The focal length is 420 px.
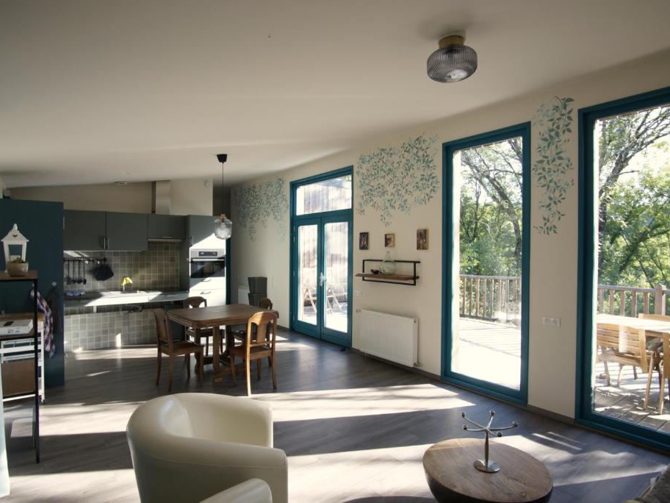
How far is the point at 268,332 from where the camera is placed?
16.5 ft

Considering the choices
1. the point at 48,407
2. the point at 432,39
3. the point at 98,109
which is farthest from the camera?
the point at 48,407

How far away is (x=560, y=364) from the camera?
3541mm

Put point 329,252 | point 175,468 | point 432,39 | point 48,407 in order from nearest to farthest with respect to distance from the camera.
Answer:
point 175,468 < point 432,39 < point 48,407 < point 329,252

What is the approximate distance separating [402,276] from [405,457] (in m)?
2.37

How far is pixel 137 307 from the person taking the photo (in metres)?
6.69

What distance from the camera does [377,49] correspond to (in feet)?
8.57

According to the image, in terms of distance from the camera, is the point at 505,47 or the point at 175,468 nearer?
the point at 175,468

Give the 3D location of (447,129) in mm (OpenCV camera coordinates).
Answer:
(1222, -1334, 4552)

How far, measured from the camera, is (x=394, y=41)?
8.25ft

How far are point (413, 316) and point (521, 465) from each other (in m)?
2.90

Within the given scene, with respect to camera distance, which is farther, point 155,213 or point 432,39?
point 155,213

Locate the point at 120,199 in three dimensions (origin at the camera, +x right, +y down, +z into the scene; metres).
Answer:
(-3.77, -0.91, 7.41)

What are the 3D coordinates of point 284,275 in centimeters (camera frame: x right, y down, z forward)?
(-90, 43, 747)

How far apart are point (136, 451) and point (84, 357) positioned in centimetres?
473

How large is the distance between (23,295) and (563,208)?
521cm

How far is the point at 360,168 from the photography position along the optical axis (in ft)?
18.9

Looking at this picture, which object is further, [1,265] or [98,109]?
[1,265]

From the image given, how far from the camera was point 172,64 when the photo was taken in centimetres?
257

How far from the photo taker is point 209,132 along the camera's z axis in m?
4.36

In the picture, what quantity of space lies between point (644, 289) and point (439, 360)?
2.09 meters

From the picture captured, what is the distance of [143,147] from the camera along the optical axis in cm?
477

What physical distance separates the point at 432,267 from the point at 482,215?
2.63 ft
